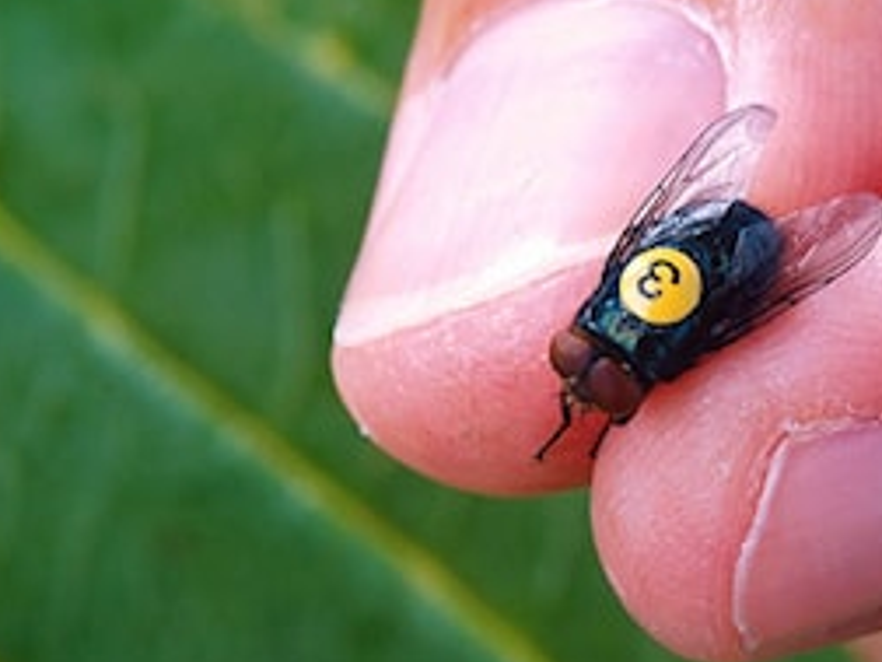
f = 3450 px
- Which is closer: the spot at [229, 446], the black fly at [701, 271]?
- The spot at [229, 446] and the black fly at [701, 271] differ in depth, and the closer of them is the black fly at [701, 271].
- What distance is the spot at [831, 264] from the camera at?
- Looking through the camera, the spot at [831, 264] is about 4.5 inches away.
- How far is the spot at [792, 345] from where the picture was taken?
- The estimated depth of the spot at [792, 345] from the camera is 4.5 inches.
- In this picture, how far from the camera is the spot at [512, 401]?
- In this image, the depth of the spot at [512, 401] is roughly 4.7 inches.
